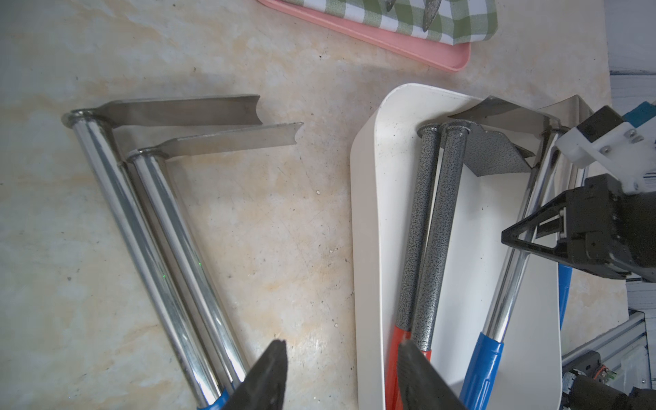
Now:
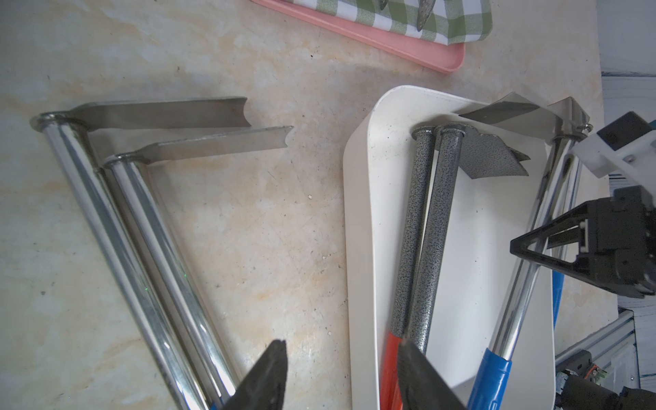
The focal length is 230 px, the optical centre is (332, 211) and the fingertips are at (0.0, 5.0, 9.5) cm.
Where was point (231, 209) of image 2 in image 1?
[243, 203]
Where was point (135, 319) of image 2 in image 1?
[154, 306]
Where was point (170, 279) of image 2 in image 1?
[186, 268]
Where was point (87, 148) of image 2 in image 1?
[111, 143]
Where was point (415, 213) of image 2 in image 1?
[420, 208]
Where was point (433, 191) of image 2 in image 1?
[439, 186]
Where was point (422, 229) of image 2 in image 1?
[428, 224]
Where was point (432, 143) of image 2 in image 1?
[437, 140]
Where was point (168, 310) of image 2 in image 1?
[184, 298]
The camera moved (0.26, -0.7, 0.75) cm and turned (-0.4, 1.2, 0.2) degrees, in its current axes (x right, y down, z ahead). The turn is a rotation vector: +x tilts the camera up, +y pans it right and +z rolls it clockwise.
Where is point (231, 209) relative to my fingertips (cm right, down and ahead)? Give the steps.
Same point in image 1: (243, 203)
Lens distortion: small
Corrected for the turn = (243, 203) rotated by (0.4, -1.2, -0.2) degrees = (237, 202)
Shift in y = 202 - 209 = -7 px, too small to triangulate
Estimated depth ~ 21.9 cm
Right of the camera = (x - centre x) * depth / focal length = (231 - 332) * 21.9 / 230 = -9.6 cm
Down from the camera = (y - centre y) * depth / focal length = (209 - 211) * 21.9 / 230 = -0.2 cm
From the fingertips = (right, down, depth) - fingertips = (-9.6, -0.2, 21.9) - (0.0, 5.0, 9.5) = (-9.6, -5.2, 12.4) cm
Between the fingers? no
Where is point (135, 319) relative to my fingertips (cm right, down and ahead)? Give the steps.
Same point in image 1: (154, 306)
Lens distortion: small
Corrected for the turn = (154, 306) rotated by (0.4, -1.2, -0.2) degrees = (147, 306)
Shift in y = 306 - 319 = -13 px
Pixels from centre = 306 - 211 = 95 px
Depth = (focal length * move down - pixels from centre * move ahead) / shift = (230 * (-0.7) - 95 * 0.75) / (-13) = (-161 - 71.25) / (-13) = -232.25 / (-13) = 17.9 cm
Right of the camera ~ -15.5 cm
Down from the camera ~ 7.8 cm
From the fingertips = (right, down, depth) - fingertips = (-15.5, 7.8, 17.9) - (0.0, 5.0, 9.5) = (-15.5, 2.8, 8.4) cm
Between the fingers? no
